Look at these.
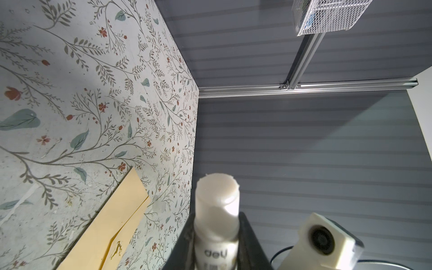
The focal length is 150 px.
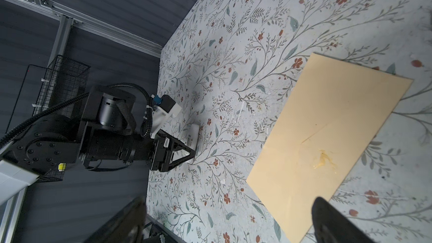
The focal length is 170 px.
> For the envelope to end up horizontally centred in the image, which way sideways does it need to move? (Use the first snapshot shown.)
Right.
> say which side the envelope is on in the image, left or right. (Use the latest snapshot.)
Right.
